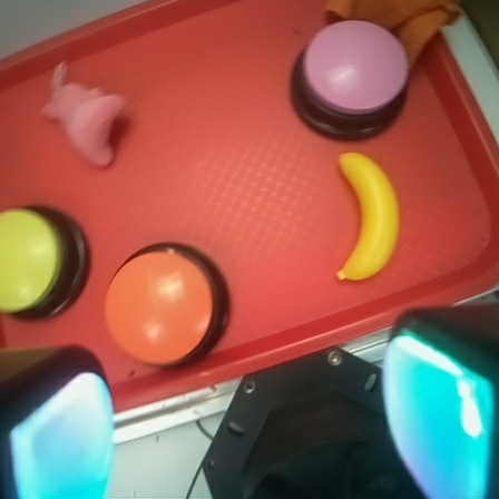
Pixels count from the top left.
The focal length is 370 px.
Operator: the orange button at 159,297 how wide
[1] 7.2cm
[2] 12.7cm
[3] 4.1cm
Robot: [1] 7.2cm
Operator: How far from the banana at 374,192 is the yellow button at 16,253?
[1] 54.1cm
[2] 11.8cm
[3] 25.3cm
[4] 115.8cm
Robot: [3] 25.3cm
